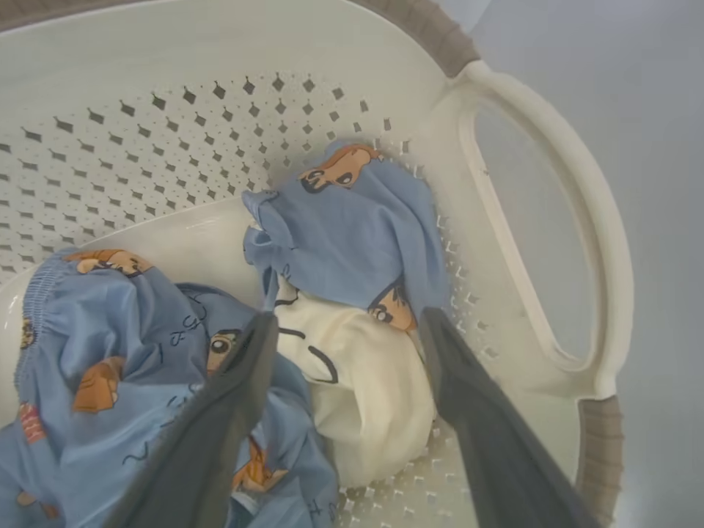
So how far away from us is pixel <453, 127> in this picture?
~12.6 cm.

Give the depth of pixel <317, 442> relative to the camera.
~17.3 cm.

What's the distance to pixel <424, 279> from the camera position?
~15.0 cm.

